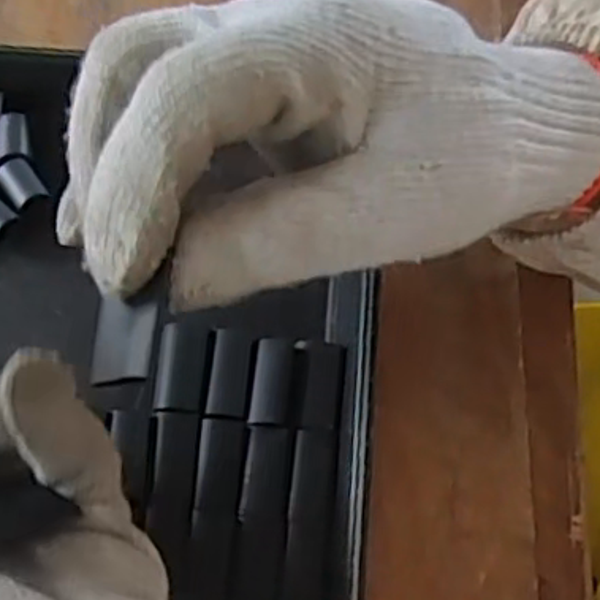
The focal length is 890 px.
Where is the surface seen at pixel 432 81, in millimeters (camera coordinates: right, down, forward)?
(30, -50, 221)

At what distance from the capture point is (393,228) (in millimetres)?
221

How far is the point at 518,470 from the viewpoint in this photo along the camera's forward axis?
31.1cm

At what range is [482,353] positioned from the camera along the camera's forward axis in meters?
0.327

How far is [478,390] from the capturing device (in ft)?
1.055

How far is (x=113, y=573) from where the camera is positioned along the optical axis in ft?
0.716

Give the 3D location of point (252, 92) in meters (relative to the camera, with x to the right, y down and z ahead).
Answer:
(-0.011, -0.044, 0.199)

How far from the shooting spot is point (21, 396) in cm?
20.9

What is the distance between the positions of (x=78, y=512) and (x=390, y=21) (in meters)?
0.142

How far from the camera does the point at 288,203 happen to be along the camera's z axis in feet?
0.696

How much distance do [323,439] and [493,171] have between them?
10.5cm

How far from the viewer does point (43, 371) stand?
216 millimetres

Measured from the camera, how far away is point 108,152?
0.198m

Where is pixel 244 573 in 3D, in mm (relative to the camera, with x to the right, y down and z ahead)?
(-17, 85, 270)
